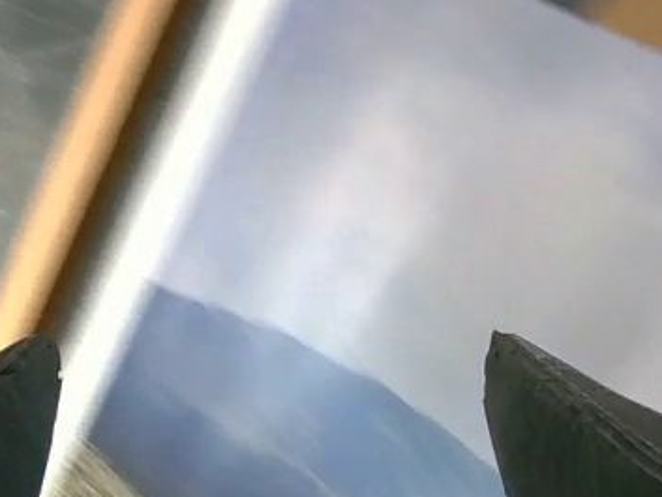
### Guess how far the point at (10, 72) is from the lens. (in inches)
11.4 inches

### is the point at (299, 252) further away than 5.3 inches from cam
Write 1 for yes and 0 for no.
1

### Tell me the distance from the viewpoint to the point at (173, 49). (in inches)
10.4 inches

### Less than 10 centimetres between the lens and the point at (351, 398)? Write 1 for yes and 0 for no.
0

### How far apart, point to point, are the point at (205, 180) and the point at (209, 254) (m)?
0.023 metres

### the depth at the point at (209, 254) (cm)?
25.8 centimetres

